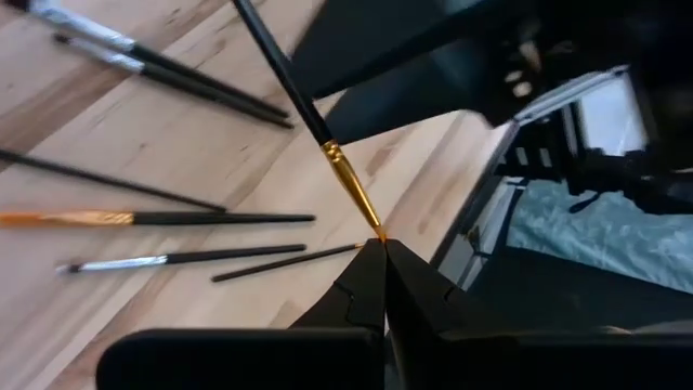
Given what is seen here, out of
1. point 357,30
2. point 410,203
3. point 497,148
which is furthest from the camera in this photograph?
point 497,148

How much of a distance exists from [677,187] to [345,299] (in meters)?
0.700

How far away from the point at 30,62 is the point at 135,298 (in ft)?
0.434

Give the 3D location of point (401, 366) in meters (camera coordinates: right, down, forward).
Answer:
(0.012, 0.038, 0.079)

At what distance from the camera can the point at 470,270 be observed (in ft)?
6.772

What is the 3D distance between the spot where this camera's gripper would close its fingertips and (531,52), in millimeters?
100

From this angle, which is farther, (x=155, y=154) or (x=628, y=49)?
(x=155, y=154)

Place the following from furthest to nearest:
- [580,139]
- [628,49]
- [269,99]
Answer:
[580,139] → [269,99] → [628,49]

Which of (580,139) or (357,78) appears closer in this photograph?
(357,78)

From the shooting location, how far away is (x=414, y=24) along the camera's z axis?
7.6cm

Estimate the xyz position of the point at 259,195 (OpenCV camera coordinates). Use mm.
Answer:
(-64, -2, 251)

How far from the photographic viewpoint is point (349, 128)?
132mm

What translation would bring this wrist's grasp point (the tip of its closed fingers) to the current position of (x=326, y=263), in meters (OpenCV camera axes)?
(-0.029, 0.037, 0.191)

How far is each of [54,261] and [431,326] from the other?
0.669 feet

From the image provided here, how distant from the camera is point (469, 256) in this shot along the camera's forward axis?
204.8 cm

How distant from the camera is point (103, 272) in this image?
7.59 inches

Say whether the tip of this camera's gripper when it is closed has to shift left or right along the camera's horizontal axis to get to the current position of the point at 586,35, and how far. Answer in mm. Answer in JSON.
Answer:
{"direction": "right", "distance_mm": 72}

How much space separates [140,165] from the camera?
19.9 cm

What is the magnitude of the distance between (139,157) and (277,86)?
103 mm

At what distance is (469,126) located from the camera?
1.390 feet

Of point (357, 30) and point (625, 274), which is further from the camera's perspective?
point (625, 274)

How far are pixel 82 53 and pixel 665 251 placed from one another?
216.9 centimetres

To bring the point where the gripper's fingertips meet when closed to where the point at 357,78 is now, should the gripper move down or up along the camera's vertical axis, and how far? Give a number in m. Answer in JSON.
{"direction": "up", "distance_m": 0.047}

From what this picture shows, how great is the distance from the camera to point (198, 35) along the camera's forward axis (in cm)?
21.0

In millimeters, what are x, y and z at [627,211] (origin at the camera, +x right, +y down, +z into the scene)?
(1418, 70, 1763)

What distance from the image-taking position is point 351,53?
8.1 cm

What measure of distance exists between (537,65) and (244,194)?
0.188m
